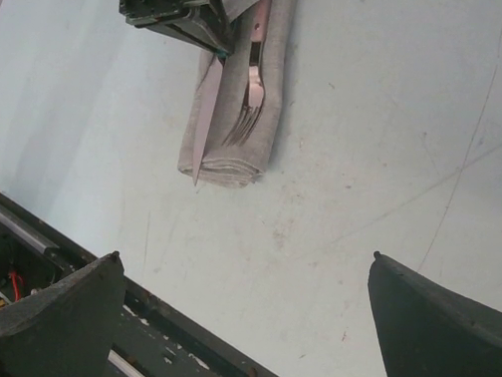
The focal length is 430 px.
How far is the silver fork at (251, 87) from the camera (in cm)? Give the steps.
True size ≈ 12.7 cm
Opposite edges: (238, 144), (270, 6)
Size in pixels = sqrt((270 - 238)^2 + (144 - 6)^2) = 142 px
Distance from the camera = focal length * true size / size in pixels = 430 * 12.7 / 142 = 38.5 cm
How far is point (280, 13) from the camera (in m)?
0.379
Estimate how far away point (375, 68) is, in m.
0.351
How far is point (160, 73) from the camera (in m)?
0.462
